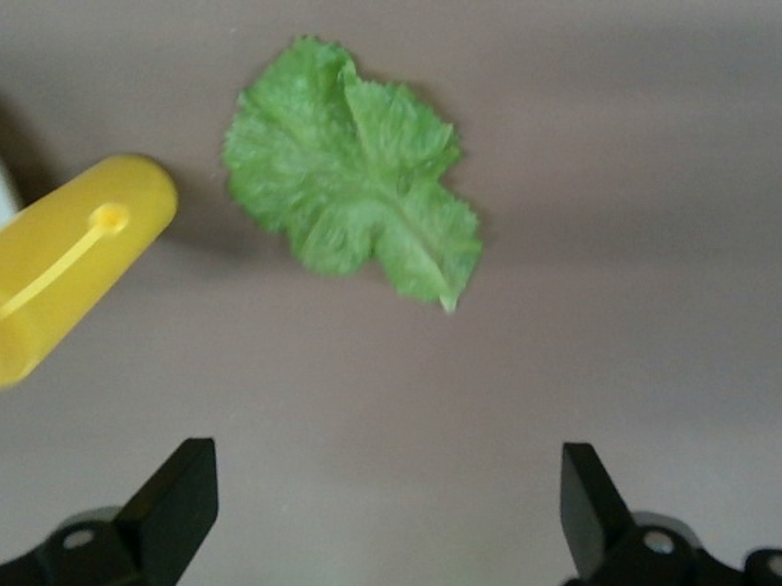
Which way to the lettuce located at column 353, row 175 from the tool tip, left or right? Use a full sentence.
With respect to the fingers, the lettuce located at column 353, row 175 is located on the left.
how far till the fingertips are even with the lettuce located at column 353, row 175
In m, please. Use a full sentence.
For the fingertips to be even with the lettuce located at column 353, row 175, the arm must advance 0.156 meters.
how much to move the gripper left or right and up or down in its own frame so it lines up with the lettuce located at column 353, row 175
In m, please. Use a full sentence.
To line the gripper up with the lettuce located at column 353, row 175 in its own frame, it should move 0.029 meters to the left and 0.077 meters up.
